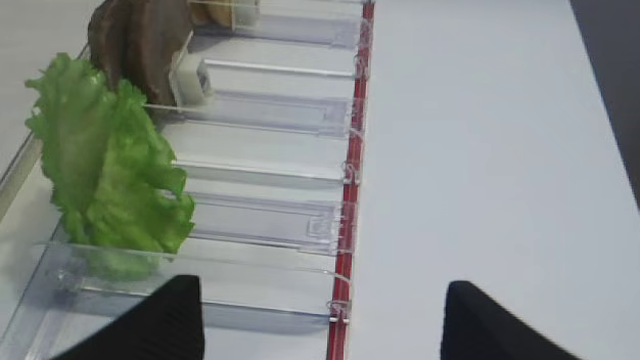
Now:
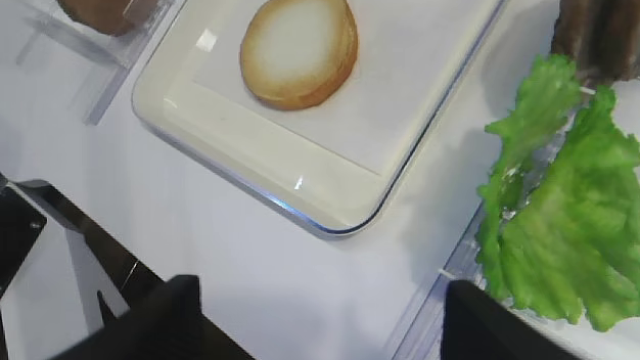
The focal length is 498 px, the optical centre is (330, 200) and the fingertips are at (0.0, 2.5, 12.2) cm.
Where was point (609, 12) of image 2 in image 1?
[126, 51]
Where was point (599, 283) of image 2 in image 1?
[156, 210]
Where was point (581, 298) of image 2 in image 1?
[154, 237]
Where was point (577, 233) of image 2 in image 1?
[130, 176]
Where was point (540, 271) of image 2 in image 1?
[122, 232]
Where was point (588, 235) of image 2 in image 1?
[136, 172]
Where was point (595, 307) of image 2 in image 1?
[163, 237]
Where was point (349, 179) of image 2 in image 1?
out of view
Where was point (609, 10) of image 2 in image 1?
[126, 50]
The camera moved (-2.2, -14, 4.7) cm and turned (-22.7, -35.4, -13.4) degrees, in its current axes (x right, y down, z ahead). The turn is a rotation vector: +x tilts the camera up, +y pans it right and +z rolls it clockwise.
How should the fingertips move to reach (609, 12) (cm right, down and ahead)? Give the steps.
Match in image 1: (126, 51)
Lens distortion: small
Without the rotation = (126, 51) rotated by (22.7, 35.4, 13.4) degrees = (515, -217)
Disparity in y = -217 - 12 = -229 px
Pixels from centre = -217 - 200 = -417 px
Depth = (focal length * move down - pixels from centre * move ahead) / disparity = (498 * (-14) - (-417) * 4.7) / (-229) = (-6972 - (-1959.9)) / (-229) = -5012.1 / (-229) = 21.9 cm
Right of the camera = (x - centre x) * depth / focal length = (609 - 330) * 21.9 / 498 = 12.3 cm
Down from the camera = (y - centre y) * depth / focal length = (12 - 200) * 21.9 / 498 = -8.3 cm
Offset = (right, down, depth) - fingertips = (12.3, -8.3, 21.9) - (0.0, 2.5, 12.2) = (12.3, -10.8, 9.7) cm
Between the fingers? no
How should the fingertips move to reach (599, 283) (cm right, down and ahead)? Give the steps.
Match in image 1: (156, 210)
Lens distortion: small
Without the rotation = (156, 210) rotated by (22.7, 35.4, 13.4) degrees = (503, -6)
Disparity in y = -6 - 283 = -289 px
Pixels from centre = -6 - 200 = -206 px
Depth = (focal length * move down - pixels from centre * move ahead) / disparity = (498 * (-14) - (-206) * 4.7) / (-289) = (-6972 - (-968.2)) / (-289) = -6003.8 / (-289) = 20.8 cm
Right of the camera: about 11.1 cm
Down from the camera: about 3.4 cm
Offset = (right, down, depth) - fingertips = (11.1, 3.4, 20.8) - (0.0, 2.5, 12.2) = (11.1, 0.9, 8.6) cm
Between the fingers? no
